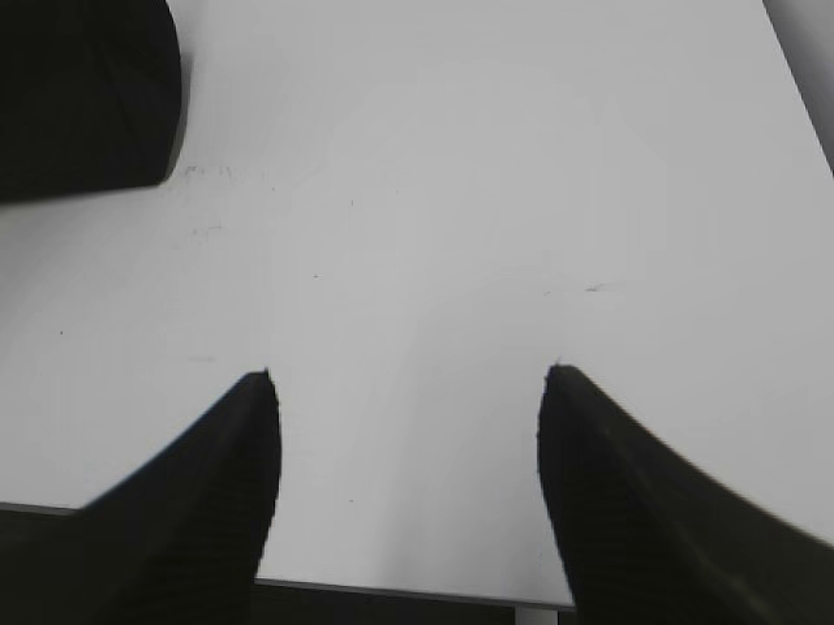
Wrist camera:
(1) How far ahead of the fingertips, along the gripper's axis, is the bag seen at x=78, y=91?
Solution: 0.306 meters
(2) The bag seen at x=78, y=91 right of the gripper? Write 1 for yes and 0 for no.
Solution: 0
